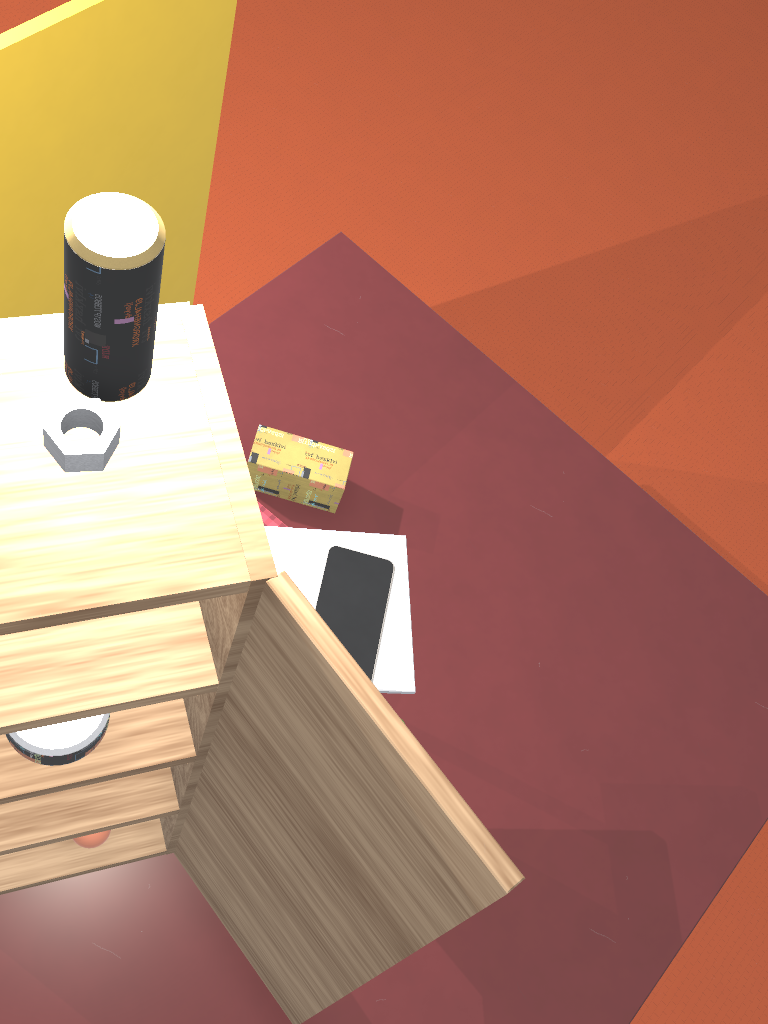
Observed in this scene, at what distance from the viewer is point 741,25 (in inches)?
142.45

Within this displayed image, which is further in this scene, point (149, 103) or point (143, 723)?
point (149, 103)

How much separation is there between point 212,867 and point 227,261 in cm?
180.8

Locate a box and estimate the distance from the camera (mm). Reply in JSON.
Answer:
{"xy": [298, 468], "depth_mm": 1493}

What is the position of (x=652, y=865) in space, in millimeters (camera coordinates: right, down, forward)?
(323, 425, 1418)

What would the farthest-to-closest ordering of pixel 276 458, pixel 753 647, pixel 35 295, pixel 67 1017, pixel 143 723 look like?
pixel 35 295 → pixel 753 647 → pixel 276 458 → pixel 67 1017 → pixel 143 723

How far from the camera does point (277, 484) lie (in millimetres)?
1514

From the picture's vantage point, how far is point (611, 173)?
124.40 inches

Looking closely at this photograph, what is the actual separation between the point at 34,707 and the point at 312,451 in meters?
0.753

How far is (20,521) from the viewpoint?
0.678 m

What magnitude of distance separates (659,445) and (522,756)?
145.8cm

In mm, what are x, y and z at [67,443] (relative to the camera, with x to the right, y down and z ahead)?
(-184, -40, 686)

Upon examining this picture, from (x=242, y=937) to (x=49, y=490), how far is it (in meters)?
0.702

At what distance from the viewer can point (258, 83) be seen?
301.5cm

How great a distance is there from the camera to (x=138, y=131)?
1690 millimetres

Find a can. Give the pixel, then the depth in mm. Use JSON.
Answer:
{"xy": [111, 294], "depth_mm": 635}

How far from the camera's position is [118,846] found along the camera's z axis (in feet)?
4.165

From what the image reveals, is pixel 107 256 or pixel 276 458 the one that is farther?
pixel 276 458

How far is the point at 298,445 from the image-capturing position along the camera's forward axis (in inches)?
59.41
